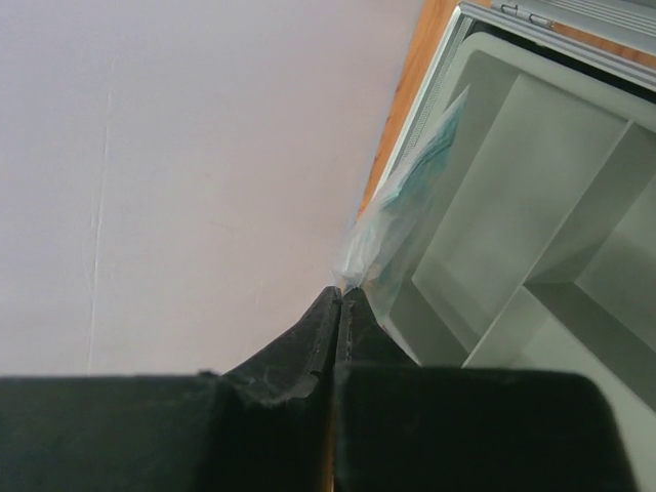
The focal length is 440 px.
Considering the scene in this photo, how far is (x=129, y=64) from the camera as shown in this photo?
31.2 centimetres

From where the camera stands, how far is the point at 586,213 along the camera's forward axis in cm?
14.7

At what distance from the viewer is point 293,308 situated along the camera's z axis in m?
0.491

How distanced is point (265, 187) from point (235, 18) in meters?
0.138

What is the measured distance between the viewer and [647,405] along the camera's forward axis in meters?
0.123

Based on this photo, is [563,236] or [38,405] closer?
[38,405]

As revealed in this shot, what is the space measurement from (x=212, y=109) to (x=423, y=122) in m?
0.201

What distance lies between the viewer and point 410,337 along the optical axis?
219 millimetres

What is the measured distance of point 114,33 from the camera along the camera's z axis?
0.300 metres

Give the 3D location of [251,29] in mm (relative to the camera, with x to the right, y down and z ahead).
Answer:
(-57, -163, 333)

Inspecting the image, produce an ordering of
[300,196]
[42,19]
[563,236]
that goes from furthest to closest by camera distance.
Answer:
[300,196], [42,19], [563,236]

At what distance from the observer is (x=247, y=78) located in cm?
34.9

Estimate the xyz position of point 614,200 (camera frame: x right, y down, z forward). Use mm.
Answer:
(98, -16, 143)

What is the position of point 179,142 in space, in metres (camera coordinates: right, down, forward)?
(-0.115, -0.081, 0.351)

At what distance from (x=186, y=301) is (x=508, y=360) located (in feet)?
1.040

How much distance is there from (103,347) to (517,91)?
1.305 ft

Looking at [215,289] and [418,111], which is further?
[215,289]

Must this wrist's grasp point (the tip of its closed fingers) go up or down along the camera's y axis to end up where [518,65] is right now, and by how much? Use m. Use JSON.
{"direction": "up", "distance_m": 0.085}

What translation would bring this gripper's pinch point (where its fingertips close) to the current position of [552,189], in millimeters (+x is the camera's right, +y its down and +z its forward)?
(89, -40, 25)

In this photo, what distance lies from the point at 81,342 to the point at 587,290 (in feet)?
1.316

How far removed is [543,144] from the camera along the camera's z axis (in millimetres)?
181

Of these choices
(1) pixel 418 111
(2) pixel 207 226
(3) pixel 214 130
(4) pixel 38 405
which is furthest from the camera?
(2) pixel 207 226

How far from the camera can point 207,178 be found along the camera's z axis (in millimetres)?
376

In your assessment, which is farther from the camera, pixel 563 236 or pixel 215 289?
pixel 215 289

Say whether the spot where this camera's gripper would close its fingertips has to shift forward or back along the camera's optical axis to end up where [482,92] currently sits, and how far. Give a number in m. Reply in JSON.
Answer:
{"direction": "forward", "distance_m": 0.045}

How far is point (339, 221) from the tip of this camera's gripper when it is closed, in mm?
311

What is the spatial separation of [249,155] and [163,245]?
0.107 meters
